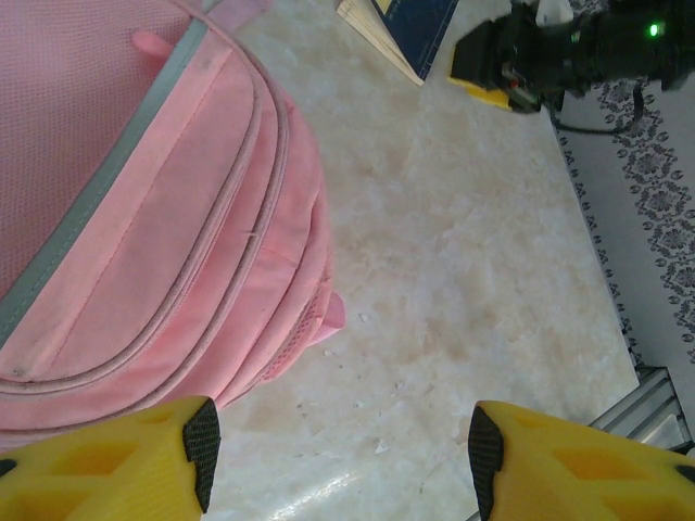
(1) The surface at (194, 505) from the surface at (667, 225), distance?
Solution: about 770 mm
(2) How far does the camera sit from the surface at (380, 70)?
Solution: about 495 mm
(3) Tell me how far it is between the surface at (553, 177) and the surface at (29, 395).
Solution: about 663 mm
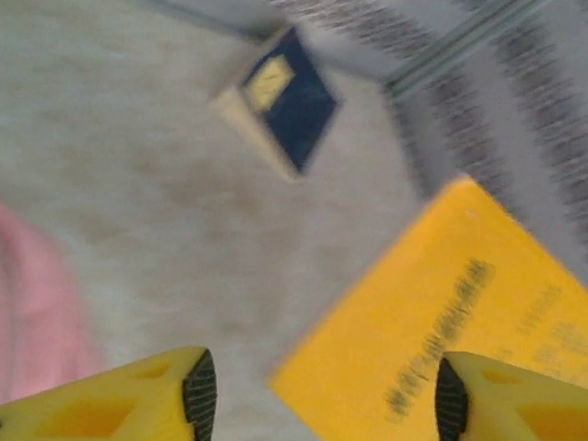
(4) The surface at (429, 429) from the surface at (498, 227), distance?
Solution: about 98 mm
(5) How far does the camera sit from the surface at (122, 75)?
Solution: about 466 mm
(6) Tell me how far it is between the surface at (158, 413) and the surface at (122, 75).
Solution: about 452 mm
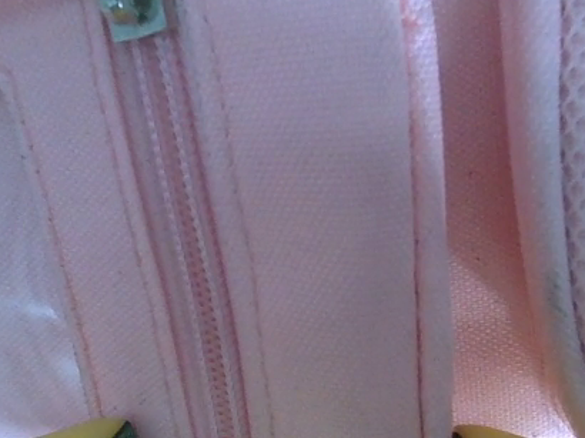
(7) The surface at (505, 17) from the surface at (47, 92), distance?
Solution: about 66 mm
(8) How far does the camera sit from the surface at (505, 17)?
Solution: about 74 mm
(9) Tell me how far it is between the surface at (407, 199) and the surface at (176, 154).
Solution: about 34 mm
